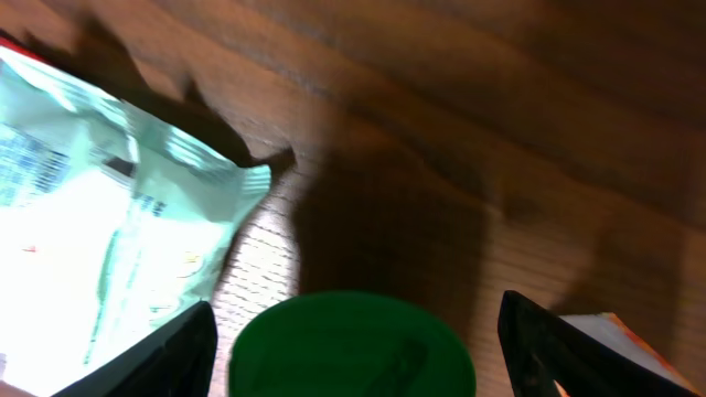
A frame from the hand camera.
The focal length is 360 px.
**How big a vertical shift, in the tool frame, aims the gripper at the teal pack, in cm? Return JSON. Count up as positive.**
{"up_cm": 2.9}

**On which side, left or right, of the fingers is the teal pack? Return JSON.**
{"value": "left"}

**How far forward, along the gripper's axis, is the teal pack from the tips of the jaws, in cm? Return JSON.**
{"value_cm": 1.7}

